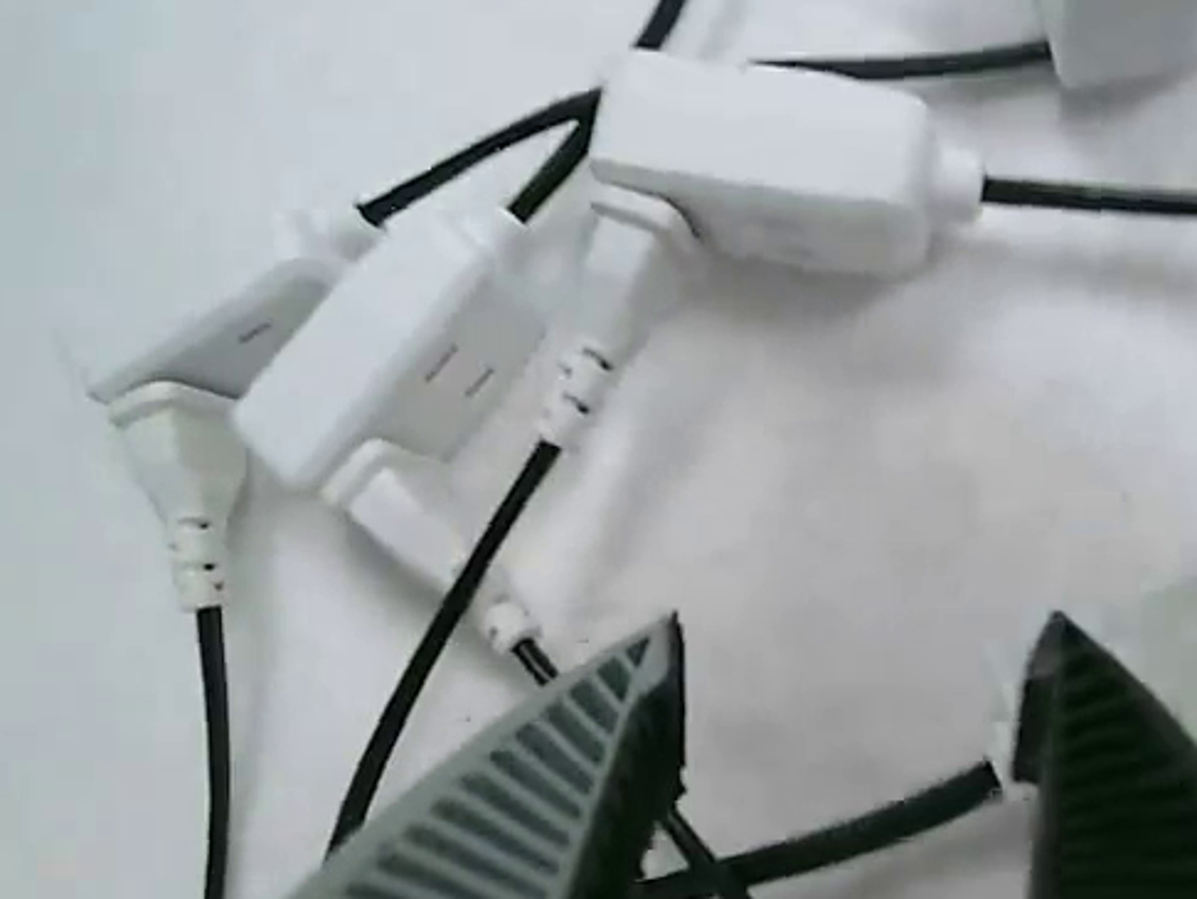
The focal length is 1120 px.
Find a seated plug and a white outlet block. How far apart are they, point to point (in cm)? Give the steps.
Seated plug: at (621, 274), depth ~ 15.4 cm
White outlet block: at (772, 166), depth ~ 14.3 cm
Offset across the image ~ 2.4 cm
Depth offset = 15.4 - 14.3 = 1.1 cm
Straight-line distance = sqrt(offset across the image**2 + depth offset**2) = sqrt(2.4**2 + 1.1**2) = 2.6 cm
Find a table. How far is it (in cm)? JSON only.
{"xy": [991, 496], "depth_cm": 14.7}
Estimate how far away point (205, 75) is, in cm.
18.8
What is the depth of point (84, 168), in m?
0.20
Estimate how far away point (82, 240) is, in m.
0.19
